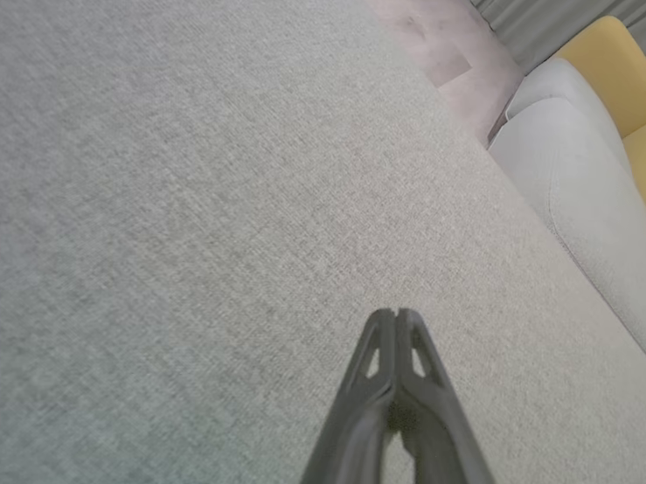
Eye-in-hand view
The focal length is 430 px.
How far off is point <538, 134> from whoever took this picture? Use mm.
It's roughly 1001 millimeters from the lens.
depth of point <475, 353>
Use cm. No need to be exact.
It's roughly 19 centimeters from the lens.
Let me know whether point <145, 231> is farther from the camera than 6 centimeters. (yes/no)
yes
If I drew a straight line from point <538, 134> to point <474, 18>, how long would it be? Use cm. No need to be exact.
Somewhere around 233 centimeters.
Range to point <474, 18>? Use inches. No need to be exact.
115 inches or so.
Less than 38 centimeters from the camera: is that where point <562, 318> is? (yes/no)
yes
